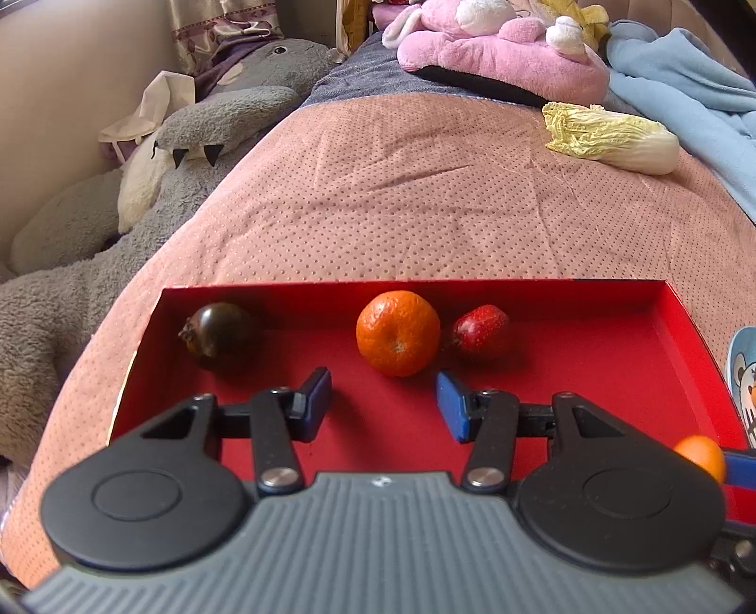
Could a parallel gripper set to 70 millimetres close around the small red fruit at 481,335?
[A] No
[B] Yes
[B] Yes
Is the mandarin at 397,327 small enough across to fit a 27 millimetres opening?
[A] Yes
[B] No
[B] No
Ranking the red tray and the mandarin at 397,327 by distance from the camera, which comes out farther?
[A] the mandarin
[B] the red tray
[B] the red tray
